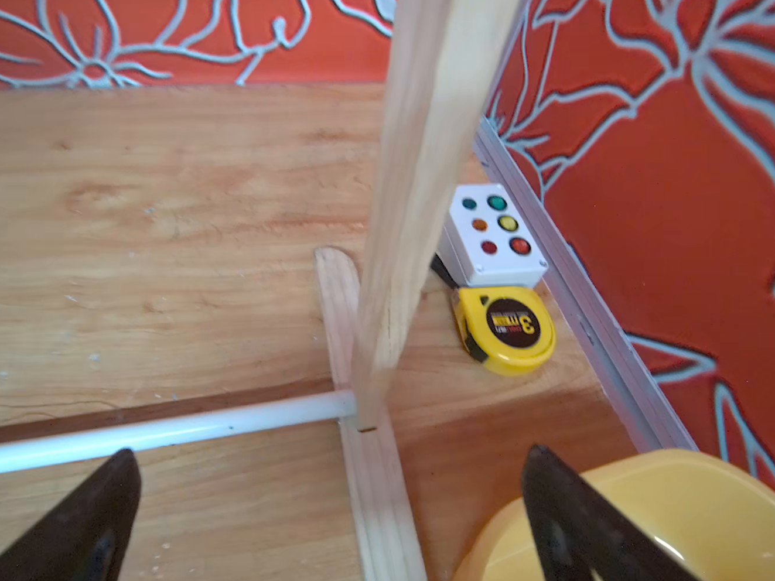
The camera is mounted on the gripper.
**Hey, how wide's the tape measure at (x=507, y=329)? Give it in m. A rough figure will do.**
0.06 meters

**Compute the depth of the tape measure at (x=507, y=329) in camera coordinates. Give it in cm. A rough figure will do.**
26 centimeters

